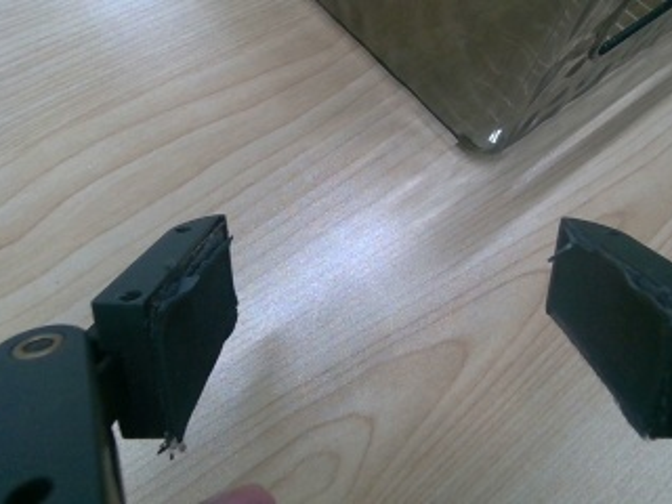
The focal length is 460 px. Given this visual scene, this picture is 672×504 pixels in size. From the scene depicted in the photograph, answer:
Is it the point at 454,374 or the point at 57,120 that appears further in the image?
the point at 57,120

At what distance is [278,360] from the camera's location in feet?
0.446

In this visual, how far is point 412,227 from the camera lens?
154mm

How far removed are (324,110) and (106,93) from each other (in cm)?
8.0

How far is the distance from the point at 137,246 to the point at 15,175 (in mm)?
50

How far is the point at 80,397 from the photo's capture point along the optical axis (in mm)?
62

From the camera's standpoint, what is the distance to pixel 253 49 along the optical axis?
0.182m

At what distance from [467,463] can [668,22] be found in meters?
0.186

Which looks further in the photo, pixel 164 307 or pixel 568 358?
pixel 568 358

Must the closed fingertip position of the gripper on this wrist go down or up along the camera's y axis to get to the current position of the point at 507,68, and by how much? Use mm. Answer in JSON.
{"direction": "up", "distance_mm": 50}

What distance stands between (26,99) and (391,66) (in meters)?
0.134

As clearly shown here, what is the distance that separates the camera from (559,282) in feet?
0.325

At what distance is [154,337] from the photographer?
7.4cm

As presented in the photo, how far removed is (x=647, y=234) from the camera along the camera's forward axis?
0.508 feet

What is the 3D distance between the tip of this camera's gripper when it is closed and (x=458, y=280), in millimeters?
51

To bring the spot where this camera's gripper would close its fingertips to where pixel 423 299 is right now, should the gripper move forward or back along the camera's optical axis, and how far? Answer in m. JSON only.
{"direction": "forward", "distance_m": 0.037}

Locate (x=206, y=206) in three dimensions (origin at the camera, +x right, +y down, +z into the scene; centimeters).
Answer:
(-4.3, -1.5, 15.5)

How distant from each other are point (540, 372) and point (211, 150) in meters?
0.132

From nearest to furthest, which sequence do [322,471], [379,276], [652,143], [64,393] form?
[64,393]
[322,471]
[379,276]
[652,143]

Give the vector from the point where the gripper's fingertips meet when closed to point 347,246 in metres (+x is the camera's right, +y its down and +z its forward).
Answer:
(-0.007, 0.003, 0.043)

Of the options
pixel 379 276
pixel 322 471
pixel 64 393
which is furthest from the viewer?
pixel 379 276

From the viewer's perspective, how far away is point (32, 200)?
154 millimetres

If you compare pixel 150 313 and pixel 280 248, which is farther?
pixel 280 248

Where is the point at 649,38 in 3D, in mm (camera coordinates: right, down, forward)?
(128, -87, 177)

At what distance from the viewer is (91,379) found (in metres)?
0.066

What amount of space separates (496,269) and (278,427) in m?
0.084

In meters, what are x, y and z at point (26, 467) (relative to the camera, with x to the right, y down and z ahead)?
(-0.034, 0.024, 0.052)
